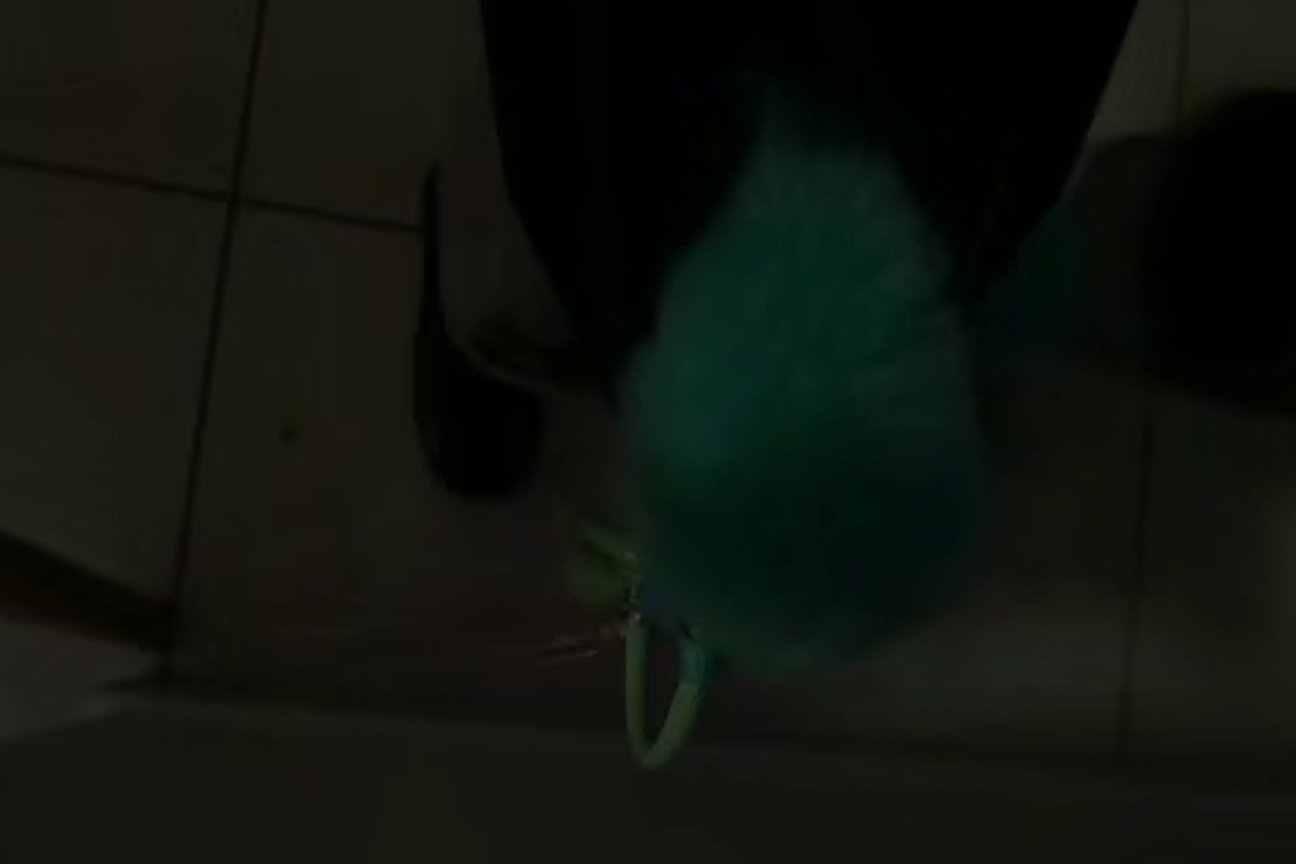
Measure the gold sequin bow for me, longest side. Not in view
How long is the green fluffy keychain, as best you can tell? 3.5 cm
